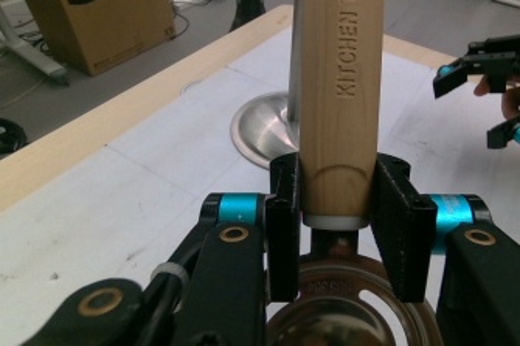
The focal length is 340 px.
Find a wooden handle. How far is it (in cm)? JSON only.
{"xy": [342, 2], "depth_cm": 8.8}
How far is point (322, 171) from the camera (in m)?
0.098
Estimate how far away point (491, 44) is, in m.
0.352
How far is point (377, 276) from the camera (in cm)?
9.2
